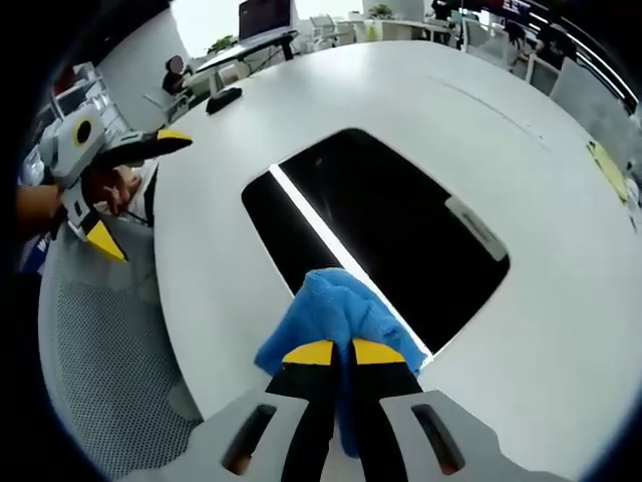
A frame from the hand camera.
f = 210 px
**Depth estimate for the bunched blue cleaning cloth at x=336, y=307, please. Report lengths in m. No need to be exact.**
0.12 meters

**From where this photo was taken, how far away is the surface at x=487, y=188? Report lengths in m. No need to be exact.**
0.17 meters

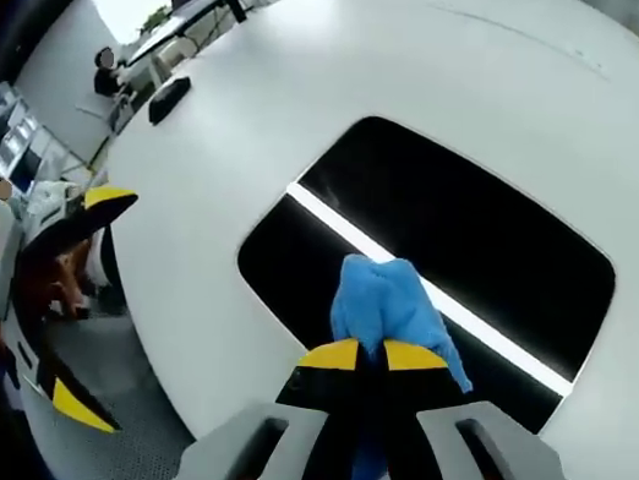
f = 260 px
**Depth estimate for the surface at x=296, y=64, please. Report lengths in m. No need to be exact.**
0.26 meters

**From where this photo was taken, how far away is the blue cleaning cloth at x=383, y=305? Report lengths in m. No need to be exact.**
0.11 meters

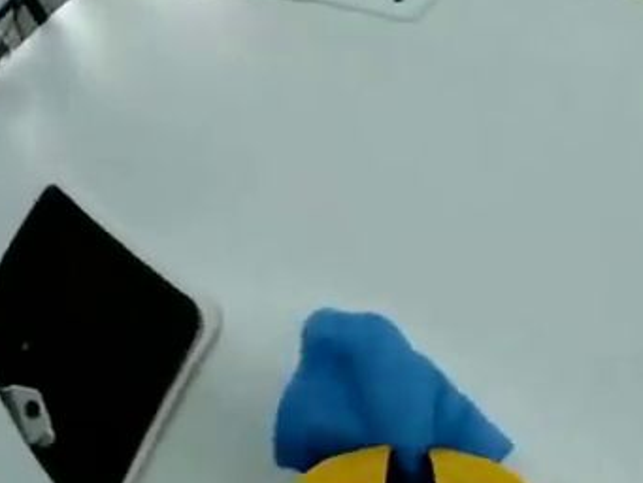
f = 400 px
**Depth estimate for the surface at x=257, y=472, please. Report lengths in m. No need to be exact.**
0.17 meters

**From where this photo was taken, how far away is the surface at x=453, y=108? Report lengths in m. No need to be exact.**
0.25 meters

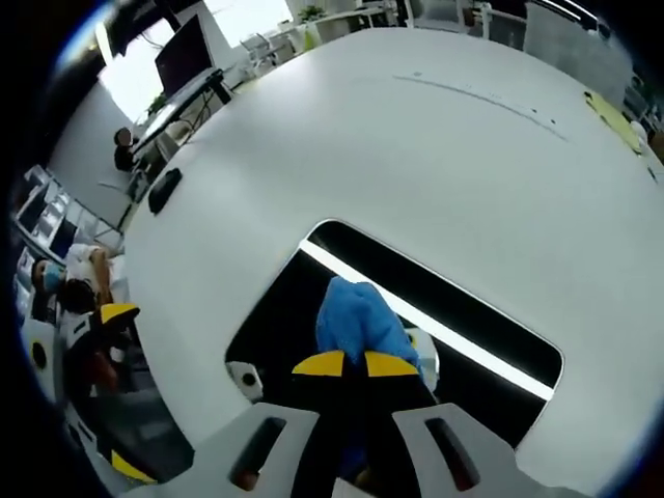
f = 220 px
**Depth estimate for the cloth at x=356, y=321, please. Report lengths in m. No need to be exact.**
0.11 meters

**From where this photo was taken, how far away is the surface at x=302, y=94? Report lengths in m. No need to be exact.**
0.31 meters

